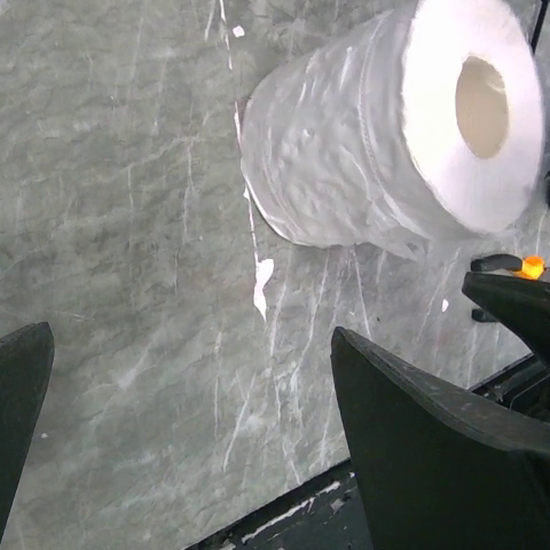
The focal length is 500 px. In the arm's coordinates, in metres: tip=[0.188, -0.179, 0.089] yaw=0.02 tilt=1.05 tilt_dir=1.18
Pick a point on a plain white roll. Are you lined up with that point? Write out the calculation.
Plain white roll: at (394, 123)
Where the gripper would land if it went straight down: (88, 321)
Error right in the picture ≈ 0.076 m
Error up in the picture ≈ 0.076 m
Picture right, in the arm's axes = (cos(yaw), sin(yaw)) = (cos(0.02), sin(0.02)) = (1.000, 0.020)
Picture up, in the arm's axes = (-sin(yaw), cos(yaw)) = (-0.020, 1.000)
Move = error right · picture right + error up · picture up = 0.076 · (1.000, 0.020) + 0.076 · (-0.020, 1.000) = (0.074, 0.078) m
Target = tip + move = (0.188, -0.179) + (0.074, 0.078) = (0.262, -0.101) m
Length of the move = √(0.074² + 0.078²) = 0.108 m
Lined up (within 0.02 m)? 0.108 ≥ 0.02, so no
